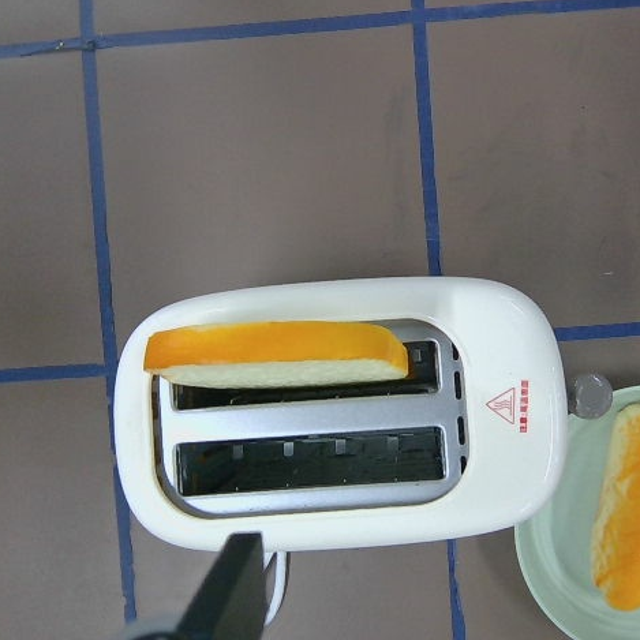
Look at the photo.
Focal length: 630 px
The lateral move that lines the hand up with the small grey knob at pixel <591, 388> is 8 cm right.
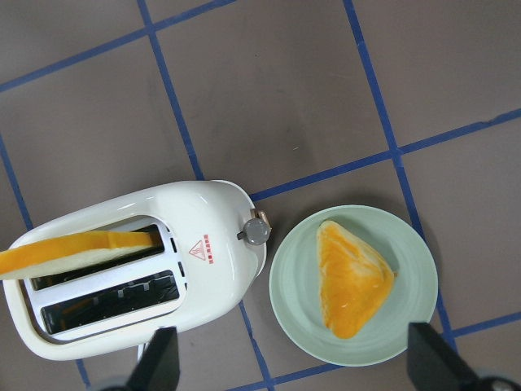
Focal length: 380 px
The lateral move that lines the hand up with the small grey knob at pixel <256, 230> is 2 cm left.
